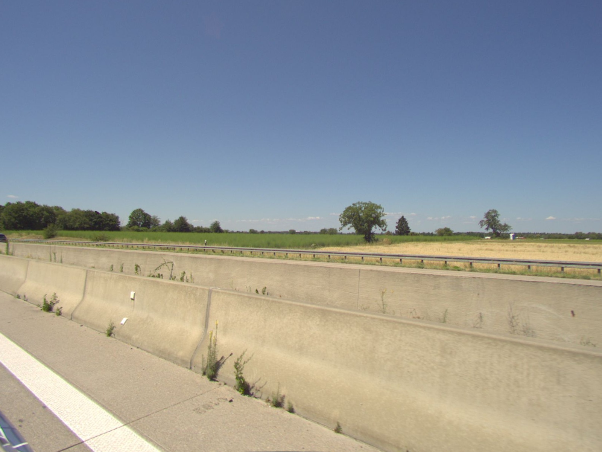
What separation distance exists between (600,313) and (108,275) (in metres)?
10.8

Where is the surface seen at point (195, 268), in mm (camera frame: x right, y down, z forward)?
(-2287, 899, 8047)

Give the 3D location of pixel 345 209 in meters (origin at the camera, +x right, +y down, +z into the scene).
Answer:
(8.29, -2.92, 70.66)

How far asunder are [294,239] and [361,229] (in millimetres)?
15725

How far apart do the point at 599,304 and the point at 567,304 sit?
0.84ft

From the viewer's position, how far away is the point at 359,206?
236 ft

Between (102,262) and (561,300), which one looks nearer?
(561,300)

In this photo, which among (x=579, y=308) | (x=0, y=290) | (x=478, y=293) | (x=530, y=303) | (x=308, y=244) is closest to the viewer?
(x=579, y=308)

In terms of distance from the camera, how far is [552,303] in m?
4.01

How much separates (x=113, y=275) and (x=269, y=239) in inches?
2154

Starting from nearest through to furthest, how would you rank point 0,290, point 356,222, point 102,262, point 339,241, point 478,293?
point 478,293, point 0,290, point 102,262, point 339,241, point 356,222

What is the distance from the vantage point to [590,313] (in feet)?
12.5

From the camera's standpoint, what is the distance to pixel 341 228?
72.0 m

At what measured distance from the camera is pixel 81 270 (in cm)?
1133

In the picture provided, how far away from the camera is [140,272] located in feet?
31.2

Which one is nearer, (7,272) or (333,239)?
(7,272)

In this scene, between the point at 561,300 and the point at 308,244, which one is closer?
the point at 561,300

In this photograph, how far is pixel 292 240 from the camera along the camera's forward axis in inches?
2202

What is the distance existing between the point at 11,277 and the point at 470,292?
10.5m

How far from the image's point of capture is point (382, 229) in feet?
227

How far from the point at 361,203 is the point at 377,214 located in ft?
14.7

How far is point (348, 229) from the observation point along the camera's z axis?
68940 millimetres

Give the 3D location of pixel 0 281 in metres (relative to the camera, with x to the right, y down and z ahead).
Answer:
(-7.88, 1.40, 9.57)
